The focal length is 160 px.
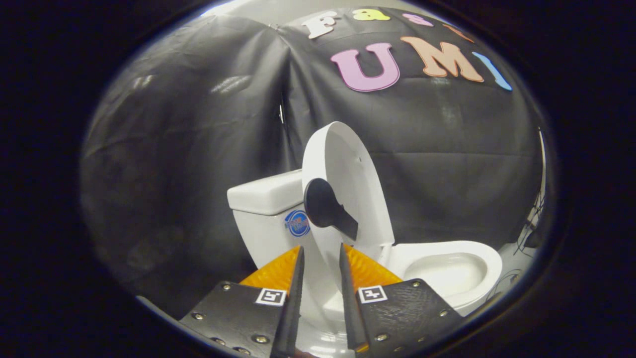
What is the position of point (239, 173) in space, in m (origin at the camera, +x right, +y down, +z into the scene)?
(-0.298, -0.048, 0.530)

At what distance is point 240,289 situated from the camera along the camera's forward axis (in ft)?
0.201

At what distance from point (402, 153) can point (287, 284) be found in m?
0.701

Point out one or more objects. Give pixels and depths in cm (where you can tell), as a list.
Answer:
- toilet lid (348,189)
- white toilet (446,268)
- round blue sticker (296,222): 21.1 cm
- small square marker (271,297): 6.0 cm

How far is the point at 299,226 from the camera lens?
0.214 meters

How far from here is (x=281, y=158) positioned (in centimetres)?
66.2

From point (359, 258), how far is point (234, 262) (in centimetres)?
59.8

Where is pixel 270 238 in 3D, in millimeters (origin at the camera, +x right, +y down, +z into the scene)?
(-72, 85, 207)

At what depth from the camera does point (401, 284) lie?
0.066m

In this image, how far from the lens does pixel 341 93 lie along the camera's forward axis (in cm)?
68.6

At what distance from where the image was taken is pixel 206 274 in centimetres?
41.5

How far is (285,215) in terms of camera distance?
0.645 feet

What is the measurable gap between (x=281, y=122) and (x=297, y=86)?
9.93 inches

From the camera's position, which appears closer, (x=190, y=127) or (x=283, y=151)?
(x=190, y=127)

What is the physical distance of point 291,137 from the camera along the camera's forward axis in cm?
70.5

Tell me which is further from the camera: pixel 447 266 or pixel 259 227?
pixel 447 266

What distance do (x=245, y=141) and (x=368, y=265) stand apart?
0.599 m

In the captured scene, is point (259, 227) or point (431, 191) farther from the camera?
point (431, 191)
